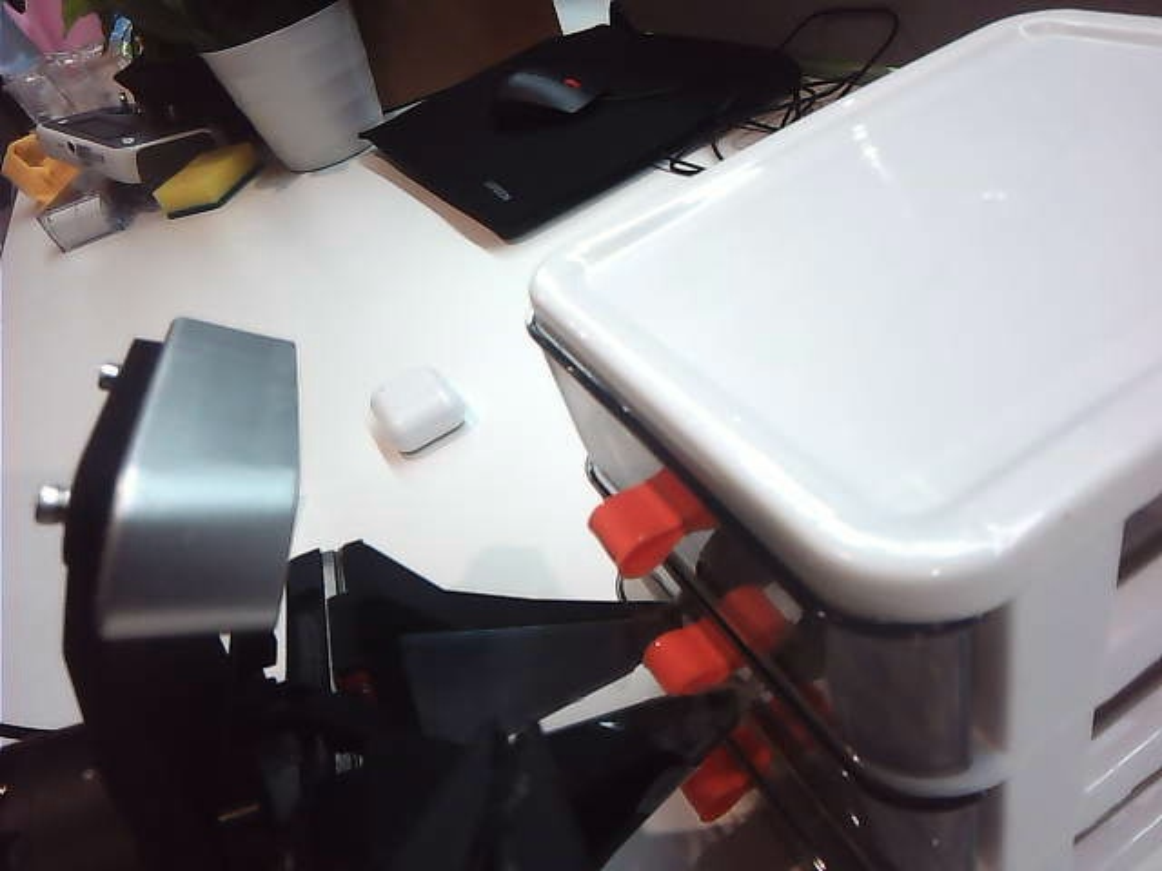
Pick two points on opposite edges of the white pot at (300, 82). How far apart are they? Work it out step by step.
Physical size ≈ 13.3 cm
Opposite edges: (247, 117), (368, 69)
Apparent size = √((368 - 247)² + (117 - 69)²) = 130 px
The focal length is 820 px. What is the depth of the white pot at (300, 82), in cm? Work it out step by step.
Depth = focal length × physical size / apparent size = 820 × 13.3 / 130 = 83.9 cm
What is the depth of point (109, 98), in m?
1.038
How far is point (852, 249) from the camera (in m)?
0.165
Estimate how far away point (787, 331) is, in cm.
15.1
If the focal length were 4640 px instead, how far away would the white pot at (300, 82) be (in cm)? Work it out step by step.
Depth = focal length × physical size / apparent size = 4640 × 13.3 / 130 = 474.7 cm
